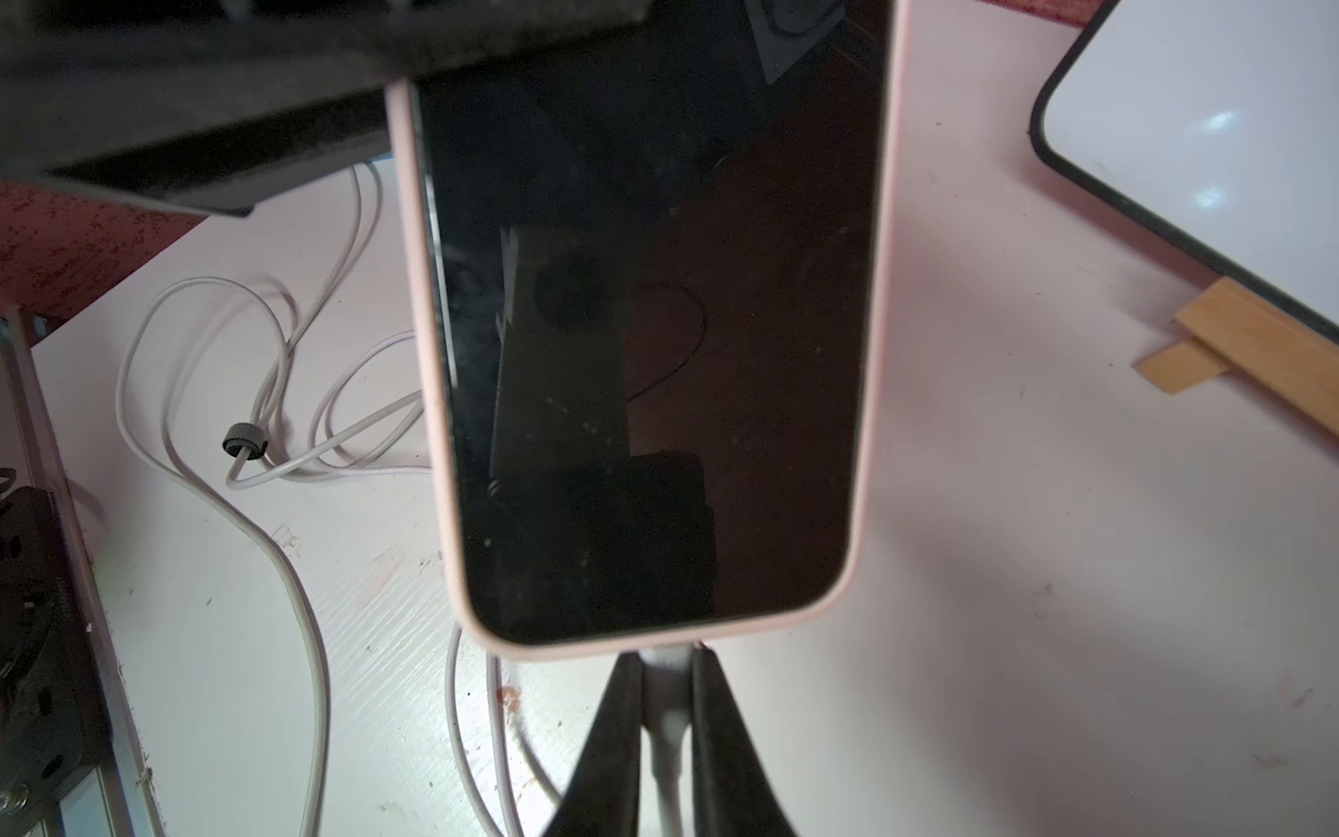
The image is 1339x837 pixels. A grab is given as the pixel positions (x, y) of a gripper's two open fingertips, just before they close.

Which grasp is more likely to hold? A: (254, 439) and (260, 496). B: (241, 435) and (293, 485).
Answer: B

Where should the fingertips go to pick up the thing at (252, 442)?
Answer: [[213, 478], [303, 432]]

